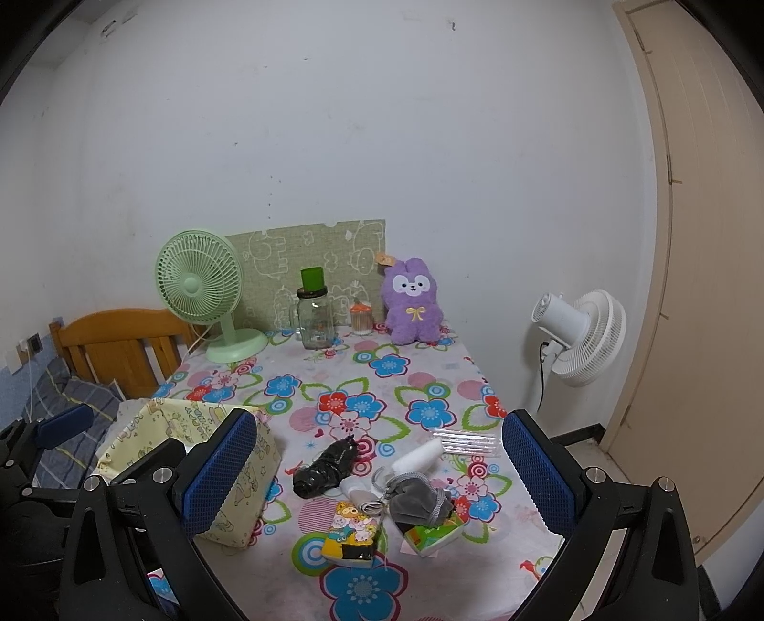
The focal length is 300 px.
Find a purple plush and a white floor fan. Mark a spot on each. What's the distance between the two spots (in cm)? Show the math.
Purple plush: pixel (409, 287), depth ≈ 69.5 cm
White floor fan: pixel (587, 330), depth ≈ 64.6 cm
Difference in the image plane ≈ 49.6 cm
Depth difference = 69.5 - 64.6 = 4.9 cm
Distance = √(difference in the image plane² + depth difference²) = √(49.6² + 4.9²) = 49.8 cm
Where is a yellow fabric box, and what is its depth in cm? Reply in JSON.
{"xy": [186, 421], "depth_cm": 34.0}
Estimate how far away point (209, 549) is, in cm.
22.1
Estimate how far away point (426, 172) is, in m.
0.679
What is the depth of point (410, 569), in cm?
22.0
